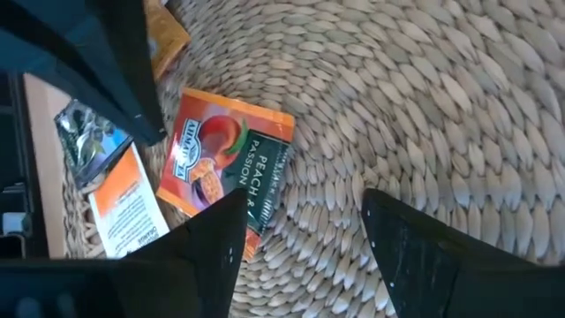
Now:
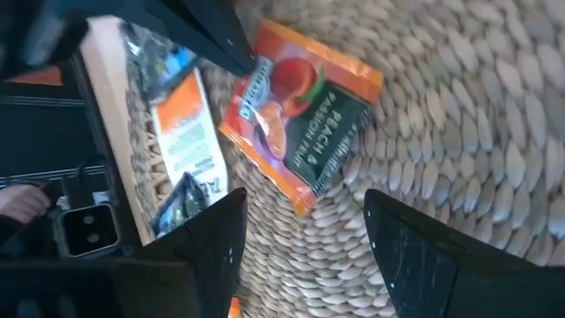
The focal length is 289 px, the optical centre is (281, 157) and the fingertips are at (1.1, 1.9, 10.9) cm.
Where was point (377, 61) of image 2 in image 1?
[291, 101]
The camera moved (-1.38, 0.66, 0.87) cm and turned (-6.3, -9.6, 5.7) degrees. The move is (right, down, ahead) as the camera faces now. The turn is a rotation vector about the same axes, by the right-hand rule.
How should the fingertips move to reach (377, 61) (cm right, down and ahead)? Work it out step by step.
Match in image 1: (291, 101)
Lens distortion: small
Without the rotation = (291, 101) rotated by (6.3, 9.6, -5.7) degrees = (334, 63)
Shift in x = 334 - 377 = -43 px
Pixels from centre = 334 - 281 = 53 px
Depth = (focal length * move right - pixels from centre * move ahead) / shift = (289 * (-1.38) - 53 * 0.87) / (-43) = (-398.82 - 46.11) / (-43) = -444.93 / (-43) = 10.3 cm
Right of the camera = (x - centre x) * depth / focal length = (377 - 281) * 10.3 / 289 = 3.4 cm
Down from the camera = (y - centre y) * depth / focal length = (61 - 157) * 10.3 / 289 = -3.4 cm
Offset = (right, down, depth) - fingertips = (3.4, -3.4, 10.3) - (1.1, 1.9, 10.9) = (2.3, -5.3, -0.6) cm
Between the fingers? no
